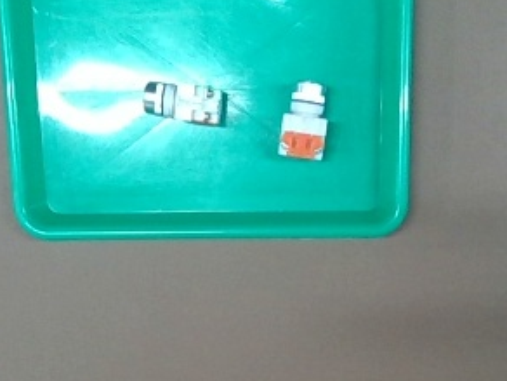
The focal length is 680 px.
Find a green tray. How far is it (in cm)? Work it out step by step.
Location: (247, 11)
Edge pixels: (6, 79), (410, 79)
Size in the image = 410 − 6 = 404 px
Actual size ≈ 33.5 cm
Distance from the camera = focal length × actual size / size in the image = 680 × 33.5 / 404 = 56.4 cm
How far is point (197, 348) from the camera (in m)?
0.622
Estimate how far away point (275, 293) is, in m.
0.612
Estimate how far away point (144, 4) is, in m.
0.562
